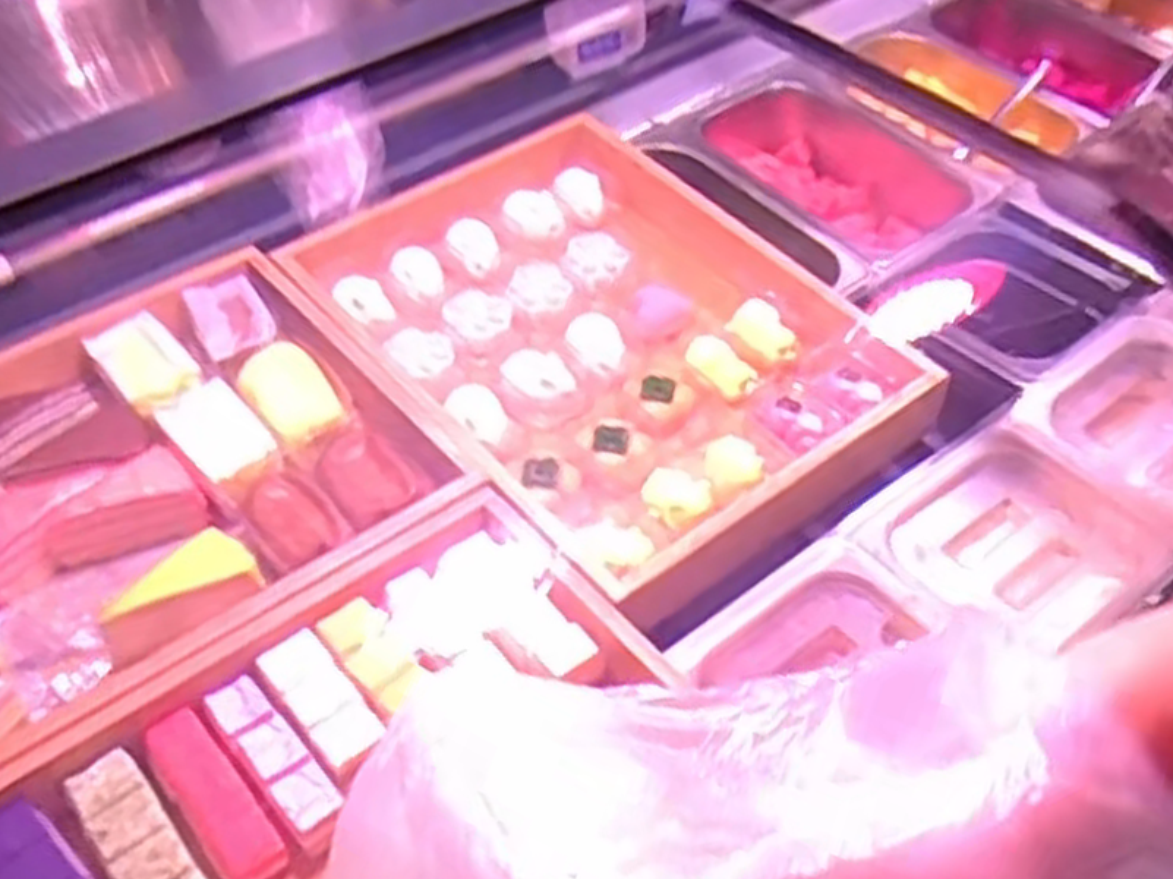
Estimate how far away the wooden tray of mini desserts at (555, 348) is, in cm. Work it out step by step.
Edge pixels: (273, 254), (946, 388)
Physical span ≈ 49.4 cm
Span in pixels = √((946 − 273)² + (388 − 254)²) = 686 px
Focal length ≈ 1170 px
Depth = focal length × physical span ÷ span in pixels = 1170 × 49.4 ÷ 686 = 84.3 cm
